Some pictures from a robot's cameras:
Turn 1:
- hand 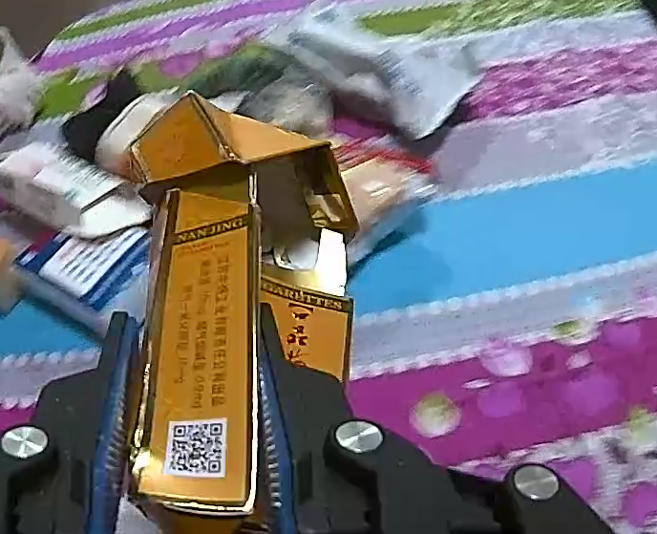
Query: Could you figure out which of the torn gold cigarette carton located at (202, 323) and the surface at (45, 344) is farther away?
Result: the surface at (45, 344)
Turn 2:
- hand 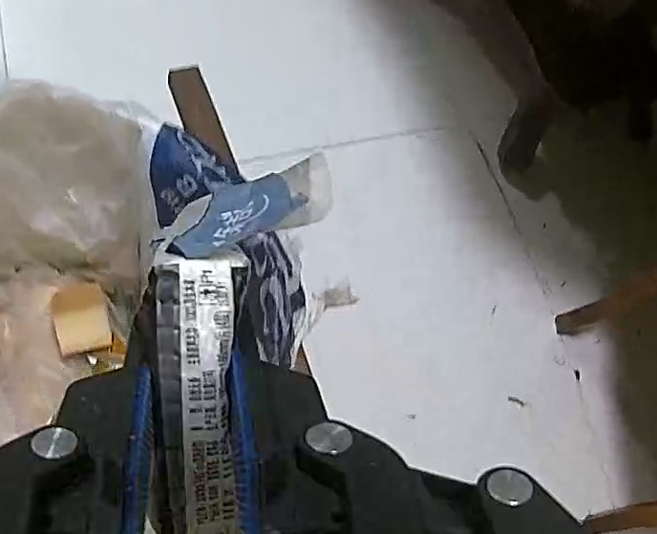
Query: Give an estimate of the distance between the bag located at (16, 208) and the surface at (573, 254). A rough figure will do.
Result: roughly 953 millimetres
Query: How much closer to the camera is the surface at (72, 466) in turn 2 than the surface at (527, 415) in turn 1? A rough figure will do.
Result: 126 millimetres
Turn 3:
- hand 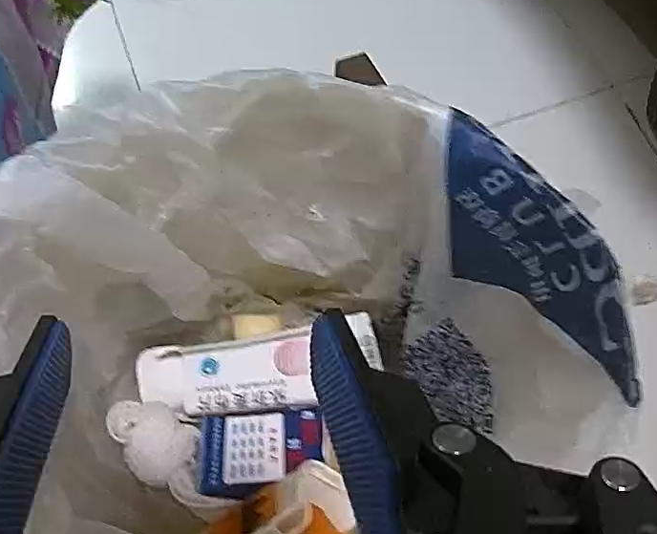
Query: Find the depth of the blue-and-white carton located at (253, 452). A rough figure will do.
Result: roughly 295 millimetres
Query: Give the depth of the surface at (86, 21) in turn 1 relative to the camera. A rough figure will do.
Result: roughly 564 millimetres
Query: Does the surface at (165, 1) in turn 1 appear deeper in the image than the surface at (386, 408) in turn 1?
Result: yes
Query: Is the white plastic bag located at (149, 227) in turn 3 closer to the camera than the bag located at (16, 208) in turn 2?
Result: yes
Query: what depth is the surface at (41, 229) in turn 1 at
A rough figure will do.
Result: roughly 310 millimetres
